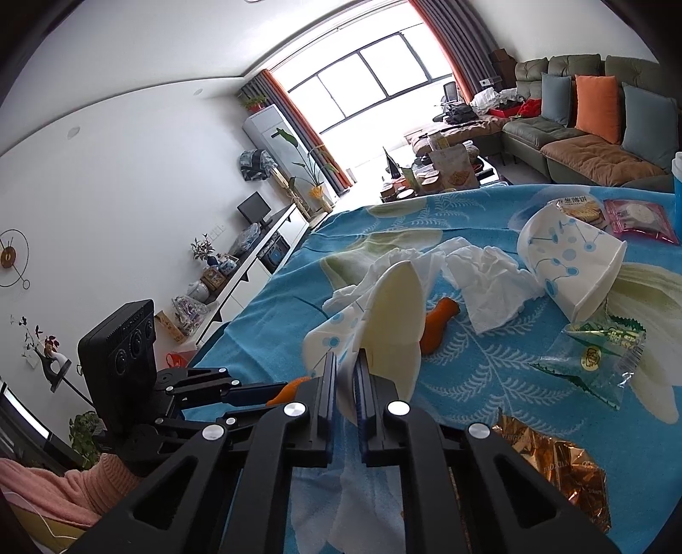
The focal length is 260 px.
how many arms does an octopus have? eight
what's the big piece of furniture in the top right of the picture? a sofa with cushions
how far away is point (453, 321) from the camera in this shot around 7.3 inches
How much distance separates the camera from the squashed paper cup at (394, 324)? around 5.2 inches
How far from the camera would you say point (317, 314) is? around 11.4 inches
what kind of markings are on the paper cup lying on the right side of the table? blue dots
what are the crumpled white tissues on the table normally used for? they're for wiping up messes or cleaning hands and faces.
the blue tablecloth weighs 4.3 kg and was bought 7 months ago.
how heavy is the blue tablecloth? 4.3 kg
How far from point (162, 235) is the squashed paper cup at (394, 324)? around 92.2 inches
